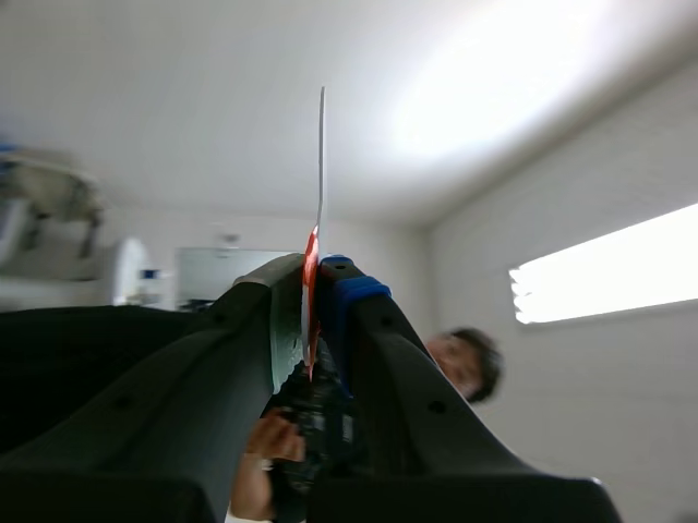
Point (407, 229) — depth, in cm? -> 266.9 centimeters.
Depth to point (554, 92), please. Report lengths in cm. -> 143.9 centimeters.
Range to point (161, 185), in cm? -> 202.3 centimeters.
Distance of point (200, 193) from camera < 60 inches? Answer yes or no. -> No.
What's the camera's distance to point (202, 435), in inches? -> 2.7 inches.
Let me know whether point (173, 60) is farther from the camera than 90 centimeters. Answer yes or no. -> Yes.
